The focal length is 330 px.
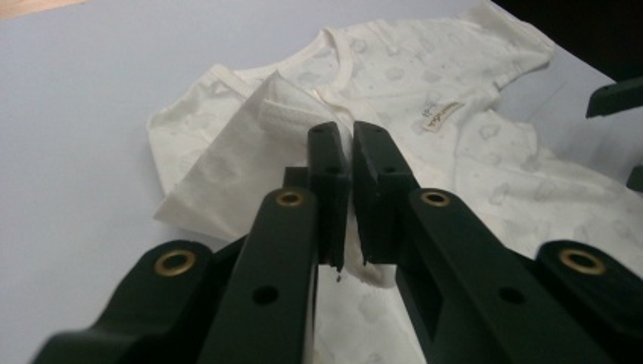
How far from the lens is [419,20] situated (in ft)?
1.110

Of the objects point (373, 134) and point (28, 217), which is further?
point (28, 217)

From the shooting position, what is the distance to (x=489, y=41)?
34.6 centimetres

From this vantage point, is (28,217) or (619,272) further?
(28,217)

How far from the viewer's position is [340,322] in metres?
0.166

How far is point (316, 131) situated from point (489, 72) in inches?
10.65

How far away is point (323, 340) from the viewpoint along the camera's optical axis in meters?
0.160

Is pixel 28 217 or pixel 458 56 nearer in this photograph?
pixel 28 217

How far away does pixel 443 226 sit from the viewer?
0.069 metres

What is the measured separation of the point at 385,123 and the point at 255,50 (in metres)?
0.121

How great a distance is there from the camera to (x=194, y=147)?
0.671ft

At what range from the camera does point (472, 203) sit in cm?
22.1

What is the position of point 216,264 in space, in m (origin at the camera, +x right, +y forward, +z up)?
(-0.021, 0.068, -0.017)

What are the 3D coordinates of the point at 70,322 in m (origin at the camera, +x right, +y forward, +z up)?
(-0.112, 0.146, -0.063)

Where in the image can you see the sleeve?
[250,160]

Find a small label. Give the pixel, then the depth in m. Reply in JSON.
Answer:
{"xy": [442, 116], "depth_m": 0.253}

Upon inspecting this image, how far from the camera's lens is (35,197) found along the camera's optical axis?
0.171m

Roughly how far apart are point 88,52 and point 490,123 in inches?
12.21

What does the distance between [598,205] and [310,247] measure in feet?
0.918
